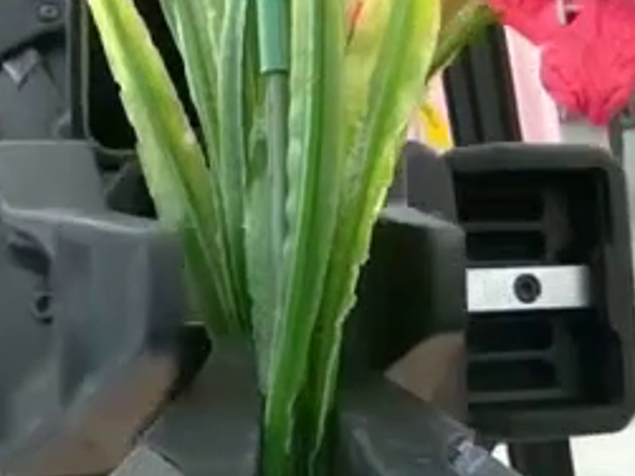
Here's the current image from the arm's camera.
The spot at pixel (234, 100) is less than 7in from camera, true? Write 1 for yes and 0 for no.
1
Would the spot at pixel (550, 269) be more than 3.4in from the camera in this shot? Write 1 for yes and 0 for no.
1
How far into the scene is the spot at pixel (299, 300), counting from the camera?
3.7in
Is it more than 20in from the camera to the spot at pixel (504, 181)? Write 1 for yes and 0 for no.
0
